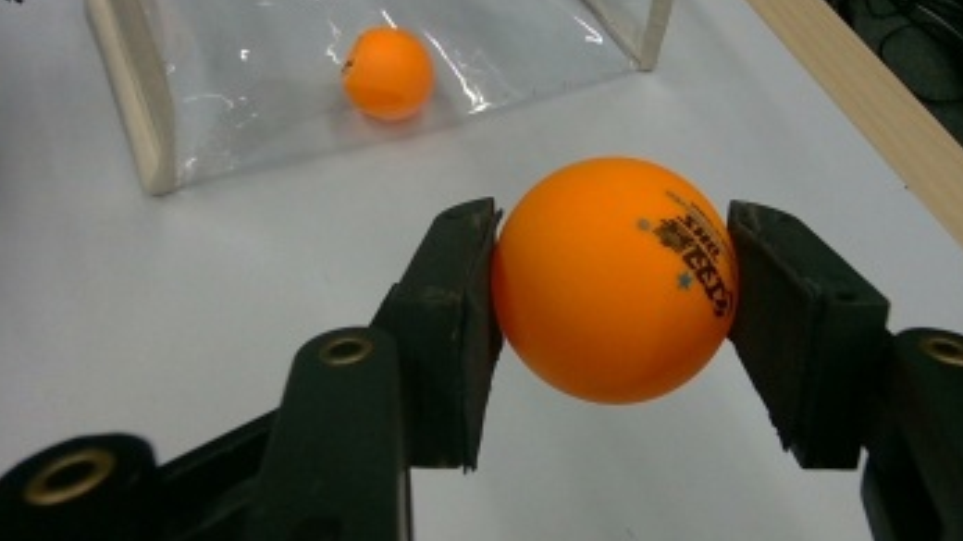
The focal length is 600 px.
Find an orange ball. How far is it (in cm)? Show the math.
Pixel: (614, 281)
Edge pixels: (527, 193), (702, 368)
Size in the image = sqrt((702 - 527)^2 + (368 - 193)^2) = 247 px
Physical size: about 3.7 cm
Depth = focal length * physical size / size in the image = 600 * 3.7 / 247 = 9.0 cm
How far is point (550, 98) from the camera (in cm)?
30.9
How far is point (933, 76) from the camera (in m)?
1.486
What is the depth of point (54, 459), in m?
0.056
